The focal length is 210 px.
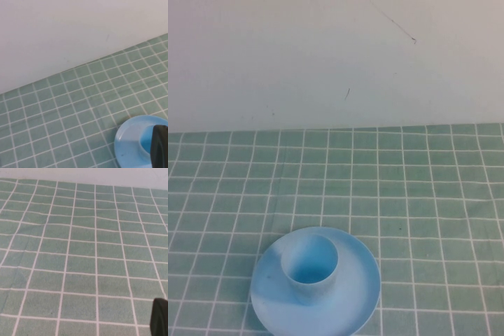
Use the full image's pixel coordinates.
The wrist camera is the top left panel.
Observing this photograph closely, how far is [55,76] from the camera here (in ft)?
2.274

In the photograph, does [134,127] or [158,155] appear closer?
[158,155]

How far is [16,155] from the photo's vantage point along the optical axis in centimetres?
55.6

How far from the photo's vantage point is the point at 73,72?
2.286ft

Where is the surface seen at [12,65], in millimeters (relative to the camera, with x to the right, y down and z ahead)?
(-193, -49, 581)

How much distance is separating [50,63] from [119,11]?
24.6 centimetres

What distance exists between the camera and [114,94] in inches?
25.12

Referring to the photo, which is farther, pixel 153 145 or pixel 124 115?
pixel 124 115

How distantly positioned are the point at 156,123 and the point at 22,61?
39.6 cm

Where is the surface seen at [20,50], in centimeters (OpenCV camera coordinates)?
(-16.2, -8.5, 55.2)

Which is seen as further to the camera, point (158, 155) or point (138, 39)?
point (138, 39)

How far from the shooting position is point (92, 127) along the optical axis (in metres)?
0.583

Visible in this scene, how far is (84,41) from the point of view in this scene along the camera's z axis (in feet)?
2.025

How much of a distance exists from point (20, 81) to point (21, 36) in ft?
0.563

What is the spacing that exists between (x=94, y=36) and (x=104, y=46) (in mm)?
70

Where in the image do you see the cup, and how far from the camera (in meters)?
[145, 144], 0.538 meters

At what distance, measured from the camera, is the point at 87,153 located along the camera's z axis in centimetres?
54.2

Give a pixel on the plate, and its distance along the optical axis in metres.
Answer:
[127,140], 0.550 metres

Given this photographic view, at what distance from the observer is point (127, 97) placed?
62.8 centimetres
